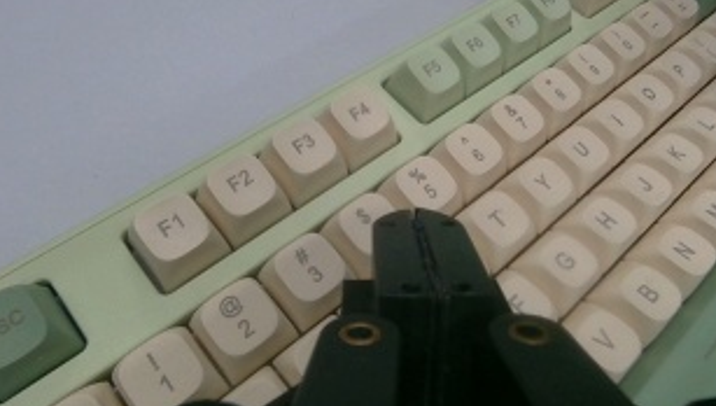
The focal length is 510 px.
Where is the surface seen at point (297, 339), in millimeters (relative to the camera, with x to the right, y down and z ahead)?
(-14, 31, 114)

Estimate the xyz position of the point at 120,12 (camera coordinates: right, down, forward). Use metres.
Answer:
(-0.099, -0.079, 0.213)

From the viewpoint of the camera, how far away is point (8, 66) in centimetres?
19.1

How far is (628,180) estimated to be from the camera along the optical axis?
0.470 feet

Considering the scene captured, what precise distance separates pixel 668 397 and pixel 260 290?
0.309ft

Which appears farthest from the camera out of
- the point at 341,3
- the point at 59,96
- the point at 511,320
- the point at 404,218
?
the point at 341,3

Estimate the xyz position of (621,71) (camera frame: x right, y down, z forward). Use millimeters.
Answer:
(87, -43, 168)

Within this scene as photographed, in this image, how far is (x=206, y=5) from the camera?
21.9cm

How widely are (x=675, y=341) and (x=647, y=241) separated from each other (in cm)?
2.9

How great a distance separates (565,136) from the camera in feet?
0.488

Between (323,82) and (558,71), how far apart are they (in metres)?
0.086

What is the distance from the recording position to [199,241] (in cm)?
11.5

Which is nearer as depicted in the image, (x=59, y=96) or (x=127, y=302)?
(x=127, y=302)

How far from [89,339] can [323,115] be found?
0.078 metres

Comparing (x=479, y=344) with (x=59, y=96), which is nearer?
(x=479, y=344)

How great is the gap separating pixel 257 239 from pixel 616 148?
109 mm

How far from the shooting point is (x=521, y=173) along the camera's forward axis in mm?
139

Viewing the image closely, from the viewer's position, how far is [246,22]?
0.215 metres

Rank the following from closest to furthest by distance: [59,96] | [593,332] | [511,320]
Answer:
[511,320]
[593,332]
[59,96]

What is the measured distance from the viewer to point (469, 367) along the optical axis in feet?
0.242

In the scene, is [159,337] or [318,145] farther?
[318,145]

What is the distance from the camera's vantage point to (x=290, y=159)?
128 mm

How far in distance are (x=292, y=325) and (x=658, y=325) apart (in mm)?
88
